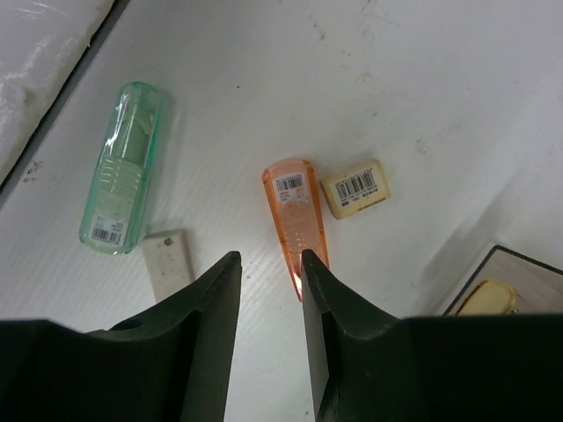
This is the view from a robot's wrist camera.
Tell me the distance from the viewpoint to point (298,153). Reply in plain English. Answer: The camera is 0.185 m from point (298,153).
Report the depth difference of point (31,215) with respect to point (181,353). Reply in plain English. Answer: 0.111 m.
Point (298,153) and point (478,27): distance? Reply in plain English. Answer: About 0.116 m, straight-line.
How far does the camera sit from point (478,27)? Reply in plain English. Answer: 0.181 m, roughly.
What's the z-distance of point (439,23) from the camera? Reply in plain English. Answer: Maybe 0.178 m.
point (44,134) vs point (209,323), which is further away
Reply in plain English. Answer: Point (44,134) is more distant.
